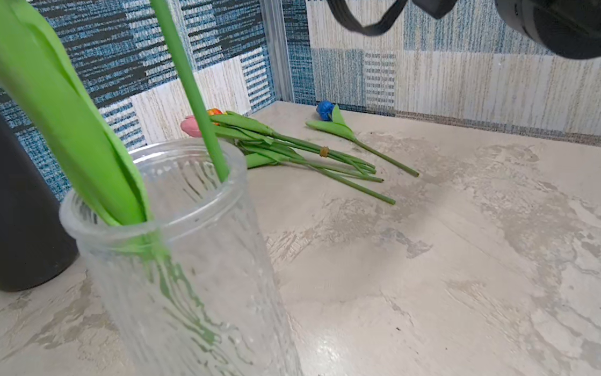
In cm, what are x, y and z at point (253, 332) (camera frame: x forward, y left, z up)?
(15.2, 2.0, -5.8)

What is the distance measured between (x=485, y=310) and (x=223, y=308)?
0.856 ft

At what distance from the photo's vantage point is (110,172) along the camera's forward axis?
12.0 cm

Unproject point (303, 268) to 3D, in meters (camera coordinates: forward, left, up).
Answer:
(0.382, -0.003, -0.081)

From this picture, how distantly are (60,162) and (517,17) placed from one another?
22.1 cm

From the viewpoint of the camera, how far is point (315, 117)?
2.471ft

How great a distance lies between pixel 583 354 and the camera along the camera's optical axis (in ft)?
0.85

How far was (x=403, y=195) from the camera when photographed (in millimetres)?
468

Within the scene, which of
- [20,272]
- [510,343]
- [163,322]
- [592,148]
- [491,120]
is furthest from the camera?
[491,120]

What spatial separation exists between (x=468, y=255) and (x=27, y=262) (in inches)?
18.47

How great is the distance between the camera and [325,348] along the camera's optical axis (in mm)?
297

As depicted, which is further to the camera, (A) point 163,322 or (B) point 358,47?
(B) point 358,47

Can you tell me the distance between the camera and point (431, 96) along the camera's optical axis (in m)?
0.69

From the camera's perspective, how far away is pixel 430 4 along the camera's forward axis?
19.8 centimetres

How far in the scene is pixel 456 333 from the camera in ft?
0.95

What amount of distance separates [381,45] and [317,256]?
0.47 meters

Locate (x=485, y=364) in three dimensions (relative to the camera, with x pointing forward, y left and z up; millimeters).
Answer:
(265, -142, -128)

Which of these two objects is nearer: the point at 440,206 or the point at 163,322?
the point at 163,322

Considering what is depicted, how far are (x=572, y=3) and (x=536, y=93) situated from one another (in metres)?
0.49

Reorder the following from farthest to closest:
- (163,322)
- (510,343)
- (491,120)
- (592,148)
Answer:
(491,120), (592,148), (510,343), (163,322)

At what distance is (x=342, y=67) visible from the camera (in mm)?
781

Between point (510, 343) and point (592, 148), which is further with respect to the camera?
point (592, 148)

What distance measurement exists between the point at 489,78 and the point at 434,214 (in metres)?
0.32
